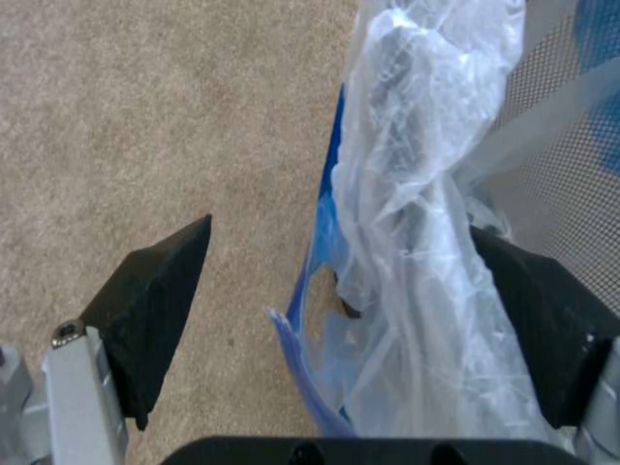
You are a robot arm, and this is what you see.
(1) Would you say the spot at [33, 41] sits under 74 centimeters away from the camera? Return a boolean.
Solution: True
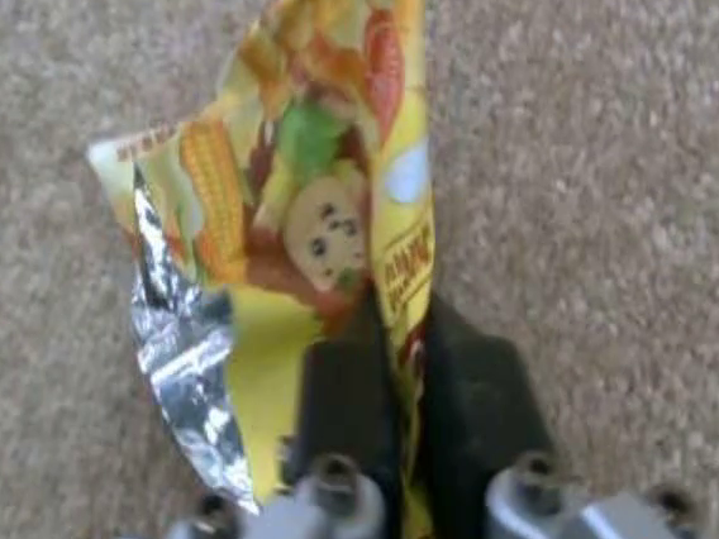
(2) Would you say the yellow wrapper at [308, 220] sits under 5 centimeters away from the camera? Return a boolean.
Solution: False
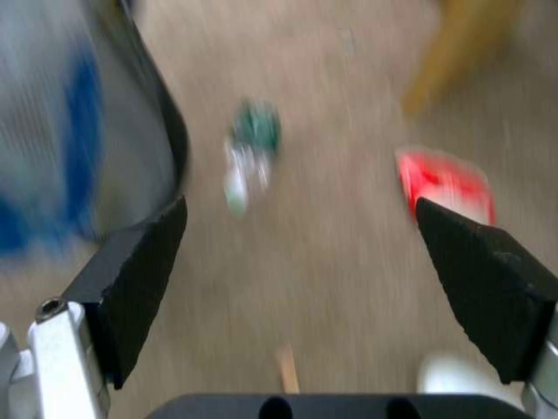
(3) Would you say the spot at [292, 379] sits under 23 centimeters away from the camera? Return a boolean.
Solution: False
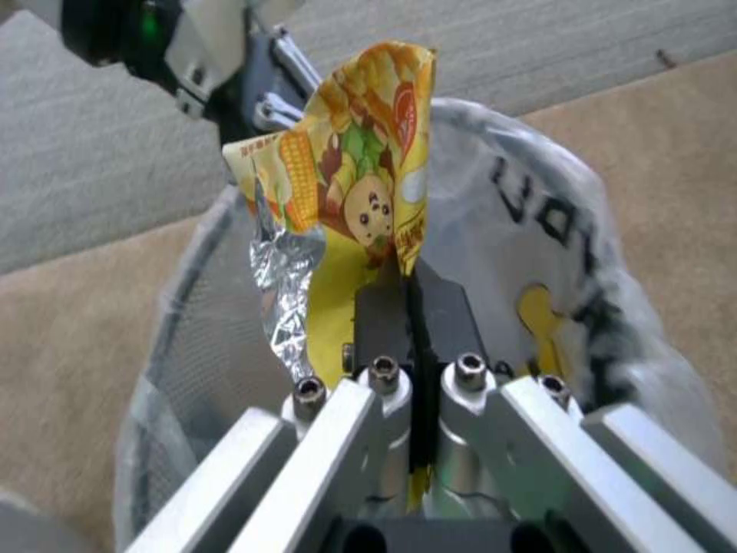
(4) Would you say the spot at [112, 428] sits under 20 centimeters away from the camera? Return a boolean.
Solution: False
